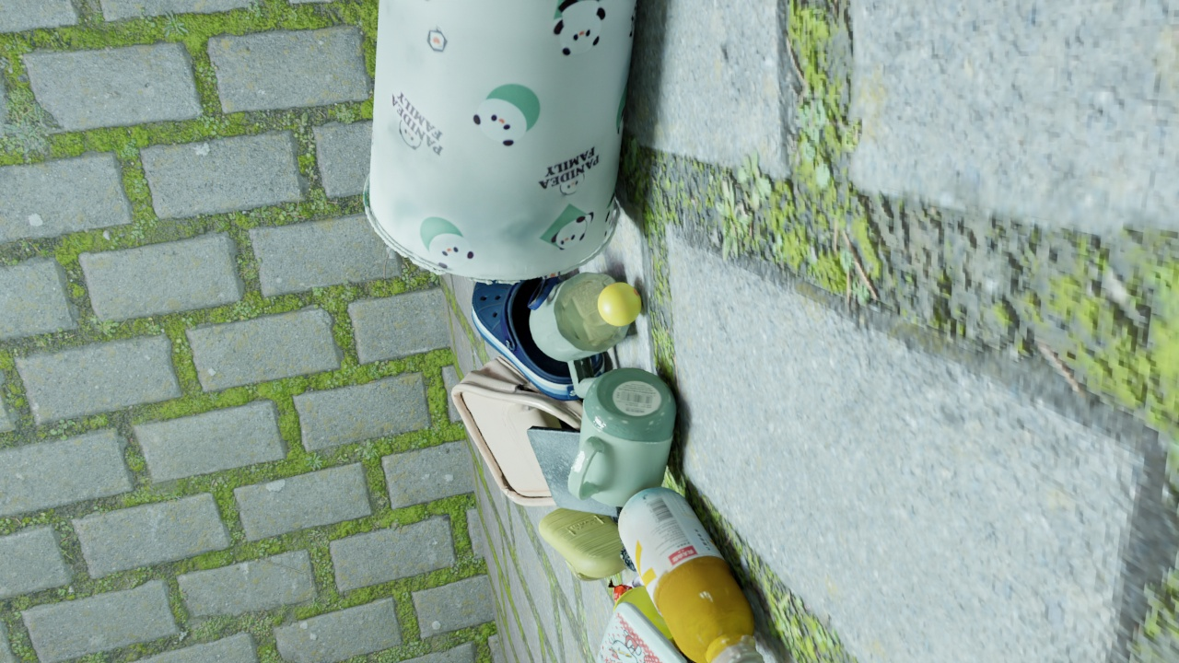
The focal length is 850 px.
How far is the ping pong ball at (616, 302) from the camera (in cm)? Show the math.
Edge pixels: (619, 281), (619, 327)
True span ≈ 4.2 cm
Apparent span = 327 - 281 = 46 px
Depth = focal length · true span / apparent span = 850 · 4.2 / 46 = 77.6 cm
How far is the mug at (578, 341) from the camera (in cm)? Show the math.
Edge pixels: (638, 295), (571, 395)
True span ≈ 12.1 cm
Apparent span = √((638 - 571)² + (395 - 295)²) = 120 px
Depth = focal length · true span / apparent span = 850 · 12.1 / 120 = 85.7 cm
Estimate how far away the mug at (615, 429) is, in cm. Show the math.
Edge pixels: (637, 368), (610, 506)
True span ≈ 12.5 cm
Apparent span = √((637 - 610)² + (506 - 368)²) = 141 px
Depth = focal length · true span / apparent span = 850 · 12.5 / 141 = 75.4 cm
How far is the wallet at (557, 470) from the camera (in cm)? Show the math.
Edge pixels: (527, 431), (617, 515)
True span ≈ 13.9 cm
Apparent span = √((617 - 527)² + (515 - 431)²) = 123 px
Depth = focal length · true span / apparent span = 850 · 13.9 / 123 = 96.1 cm
